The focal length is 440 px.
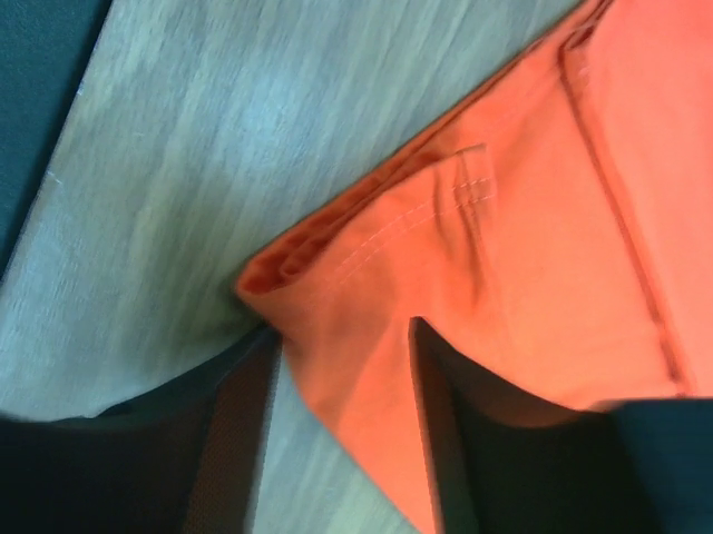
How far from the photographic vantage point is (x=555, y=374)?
22.2cm

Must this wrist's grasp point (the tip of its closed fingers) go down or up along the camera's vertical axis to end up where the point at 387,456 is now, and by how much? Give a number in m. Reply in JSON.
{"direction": "down", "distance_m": 0.060}

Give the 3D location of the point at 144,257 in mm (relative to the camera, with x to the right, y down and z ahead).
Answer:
(-61, -4, 124)

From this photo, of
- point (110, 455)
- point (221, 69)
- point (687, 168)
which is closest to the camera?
point (110, 455)

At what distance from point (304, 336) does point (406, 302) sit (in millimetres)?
41

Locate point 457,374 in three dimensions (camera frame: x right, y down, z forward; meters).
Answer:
(0.021, 0.022, 0.094)

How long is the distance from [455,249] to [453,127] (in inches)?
1.78

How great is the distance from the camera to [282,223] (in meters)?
0.138

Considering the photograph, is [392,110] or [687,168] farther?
[687,168]

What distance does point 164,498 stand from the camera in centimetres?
6.4

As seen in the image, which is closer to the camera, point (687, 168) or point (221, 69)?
point (221, 69)

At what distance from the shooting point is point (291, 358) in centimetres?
15.3

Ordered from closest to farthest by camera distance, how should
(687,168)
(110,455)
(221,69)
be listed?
(110,455)
(221,69)
(687,168)

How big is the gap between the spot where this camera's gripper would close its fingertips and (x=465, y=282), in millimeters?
58

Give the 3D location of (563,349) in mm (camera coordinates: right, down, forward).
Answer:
(102, 40, 219)

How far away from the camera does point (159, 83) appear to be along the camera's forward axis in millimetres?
112

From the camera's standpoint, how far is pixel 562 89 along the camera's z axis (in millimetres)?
171

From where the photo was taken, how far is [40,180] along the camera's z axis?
0.108 m

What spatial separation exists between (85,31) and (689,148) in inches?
10.02

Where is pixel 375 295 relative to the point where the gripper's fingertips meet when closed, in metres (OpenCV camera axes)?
(0.011, -0.010, 0.011)

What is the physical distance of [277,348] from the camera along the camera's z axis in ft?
0.464

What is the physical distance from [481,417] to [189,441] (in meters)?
0.047

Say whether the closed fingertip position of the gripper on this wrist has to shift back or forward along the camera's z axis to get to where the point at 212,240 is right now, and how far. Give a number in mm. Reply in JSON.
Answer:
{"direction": "back", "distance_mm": 19}

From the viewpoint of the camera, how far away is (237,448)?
0.098m

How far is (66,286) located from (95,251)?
0.012 meters

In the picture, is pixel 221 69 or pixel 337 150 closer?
pixel 221 69

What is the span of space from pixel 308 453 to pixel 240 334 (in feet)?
0.198
